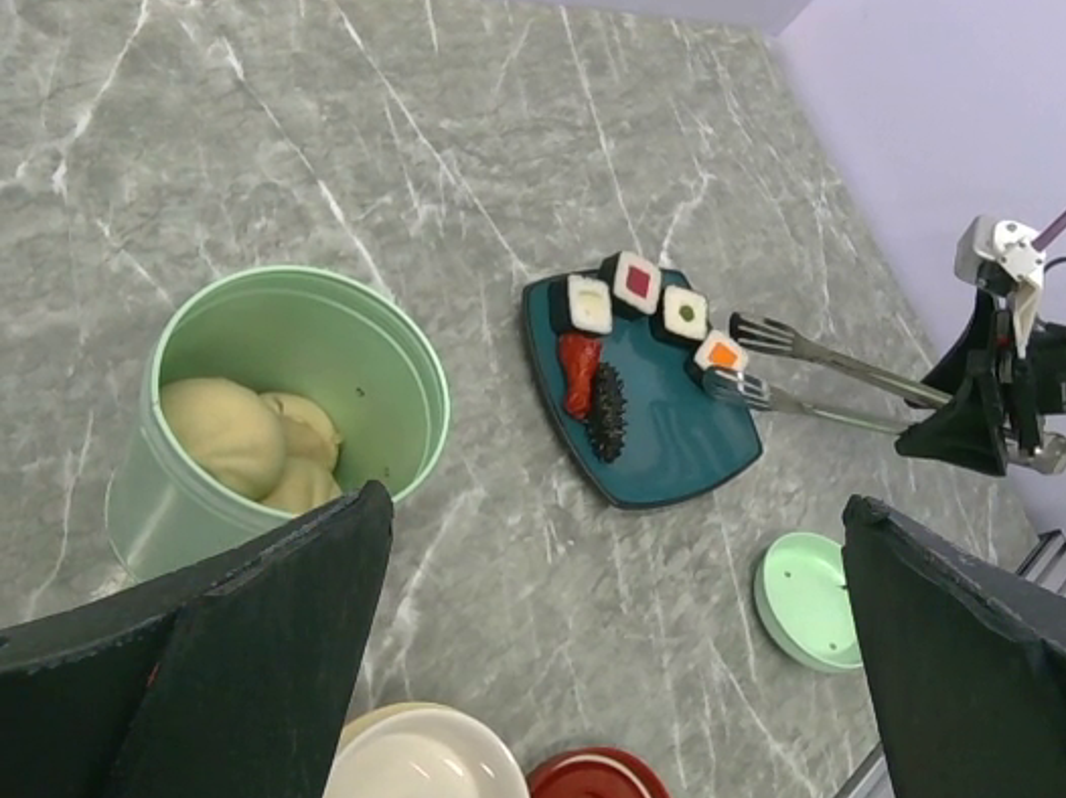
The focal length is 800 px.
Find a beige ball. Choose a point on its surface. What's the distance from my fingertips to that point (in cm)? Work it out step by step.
Where the fingertips would meet: at (614, 510), depth: about 14.9 cm
Beige ball: at (217, 420), depth: about 31.4 cm
Ahead = object depth - fingertip depth = 31.4 - 14.9 = 16.5 cm
Right of the fingertips: about -16.5 cm
Down from the fingertips: about -1.6 cm
Total distance = sqrt(ahead^2 + right^2 + down^2) = sqrt(16.5^2 + (-16.5)^2 + (-1.6)^2) = 23.4 cm
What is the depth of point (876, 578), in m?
0.129
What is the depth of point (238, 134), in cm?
48.8
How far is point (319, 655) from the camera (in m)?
0.120
